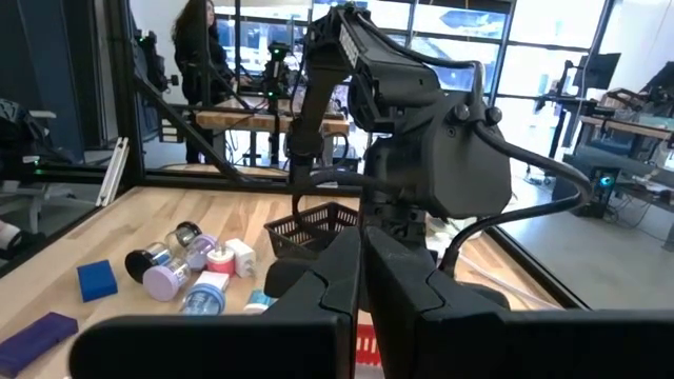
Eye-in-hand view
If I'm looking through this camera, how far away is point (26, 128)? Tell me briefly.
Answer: Maybe 67.2 centimetres.
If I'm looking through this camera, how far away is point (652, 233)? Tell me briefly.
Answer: Maybe 274.1 centimetres.
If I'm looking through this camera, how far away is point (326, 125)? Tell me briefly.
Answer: Maybe 170.3 centimetres.
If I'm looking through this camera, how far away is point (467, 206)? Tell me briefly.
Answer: Maybe 20.4 centimetres.
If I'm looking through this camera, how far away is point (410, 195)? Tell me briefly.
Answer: Maybe 22.5 centimetres.
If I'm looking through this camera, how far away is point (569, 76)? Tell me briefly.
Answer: Maybe 346.3 centimetres.
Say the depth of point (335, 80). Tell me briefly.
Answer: Approximately 52.6 centimetres.
